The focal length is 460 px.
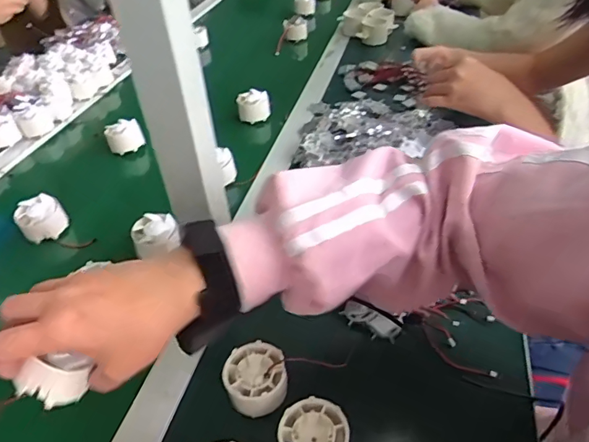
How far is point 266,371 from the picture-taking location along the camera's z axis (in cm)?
39.0

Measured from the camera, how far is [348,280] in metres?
0.30

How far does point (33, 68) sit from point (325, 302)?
942mm

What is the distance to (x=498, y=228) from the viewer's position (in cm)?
28.3

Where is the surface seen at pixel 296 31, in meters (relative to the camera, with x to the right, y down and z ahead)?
(0.005, -0.442, 1.063)

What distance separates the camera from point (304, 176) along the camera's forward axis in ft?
1.06

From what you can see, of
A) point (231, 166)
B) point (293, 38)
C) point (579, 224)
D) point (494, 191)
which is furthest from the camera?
point (293, 38)

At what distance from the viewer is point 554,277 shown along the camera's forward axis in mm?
265

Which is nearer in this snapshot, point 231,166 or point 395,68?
point 231,166

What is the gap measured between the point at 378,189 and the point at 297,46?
85.3 cm

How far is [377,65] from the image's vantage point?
0.91m

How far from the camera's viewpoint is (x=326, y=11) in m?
1.36

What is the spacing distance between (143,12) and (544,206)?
28.4 cm

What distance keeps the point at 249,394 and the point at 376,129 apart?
0.41 m

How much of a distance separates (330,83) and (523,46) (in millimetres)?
352

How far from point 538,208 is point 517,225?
15 millimetres

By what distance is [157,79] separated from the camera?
1.122 ft

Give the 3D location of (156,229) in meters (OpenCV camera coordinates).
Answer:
(-0.160, 0.010, 0.529)

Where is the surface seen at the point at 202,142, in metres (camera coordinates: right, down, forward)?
(-0.078, -0.066, 0.384)

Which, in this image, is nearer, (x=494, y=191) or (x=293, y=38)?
(x=494, y=191)

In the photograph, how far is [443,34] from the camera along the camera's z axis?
3.169 feet

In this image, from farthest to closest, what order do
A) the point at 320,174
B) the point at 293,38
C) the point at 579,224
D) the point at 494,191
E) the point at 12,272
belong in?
the point at 293,38 > the point at 12,272 > the point at 320,174 > the point at 494,191 > the point at 579,224

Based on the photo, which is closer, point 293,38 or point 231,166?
point 231,166
